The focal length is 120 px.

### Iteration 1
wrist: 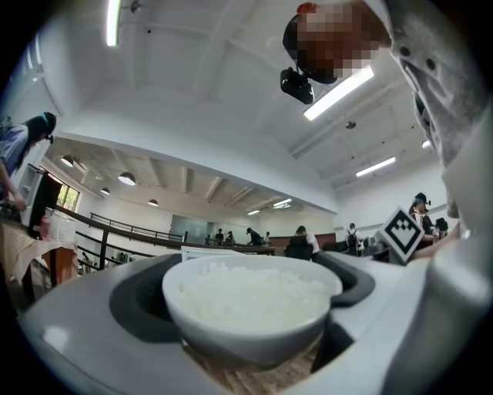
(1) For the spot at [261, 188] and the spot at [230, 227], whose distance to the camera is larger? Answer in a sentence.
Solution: Of the spot at [261, 188] and the spot at [230, 227], the one farther from the camera is the spot at [230, 227].
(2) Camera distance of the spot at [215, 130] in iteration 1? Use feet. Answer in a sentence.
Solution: The z-distance from the camera to the spot at [215, 130] in iteration 1 is 7.5 feet.
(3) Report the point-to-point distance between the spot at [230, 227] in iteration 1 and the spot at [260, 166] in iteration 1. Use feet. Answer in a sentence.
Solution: The actual distance between the spot at [230, 227] in iteration 1 and the spot at [260, 166] in iteration 1 is close to 18.5 feet.

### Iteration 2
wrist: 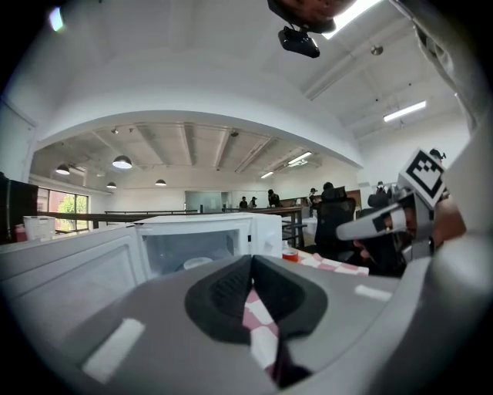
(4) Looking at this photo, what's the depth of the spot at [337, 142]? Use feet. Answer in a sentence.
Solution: The photo places the spot at [337, 142] at a depth of 8.1 feet.
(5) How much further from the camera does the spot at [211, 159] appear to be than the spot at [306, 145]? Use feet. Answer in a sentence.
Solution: Taking the spot at [306, 145] as the reference, the spot at [211, 159] is farther away by 12.9 feet.
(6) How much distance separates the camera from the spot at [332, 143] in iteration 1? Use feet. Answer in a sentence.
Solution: The spot at [332, 143] in iteration 1 appears at a camera distance of 9.4 feet.
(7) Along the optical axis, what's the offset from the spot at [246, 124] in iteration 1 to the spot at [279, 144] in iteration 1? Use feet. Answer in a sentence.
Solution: The additional distance from the camera to the spot at [279, 144] in iteration 1, beyond the spot at [246, 124] in iteration 1, is 1.7 feet.
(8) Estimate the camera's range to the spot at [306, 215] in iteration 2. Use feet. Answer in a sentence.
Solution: Seen from the camera, the spot at [306, 215] in iteration 2 lies at a depth of 7.8 feet.
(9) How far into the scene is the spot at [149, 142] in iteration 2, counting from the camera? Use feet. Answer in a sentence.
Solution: From the lens, the spot at [149, 142] in iteration 2 is about 11.8 feet away.
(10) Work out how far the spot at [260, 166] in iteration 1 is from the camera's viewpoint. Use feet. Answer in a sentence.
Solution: The distance between the lens and the spot at [260, 166] in iteration 1 is 8.6 feet.
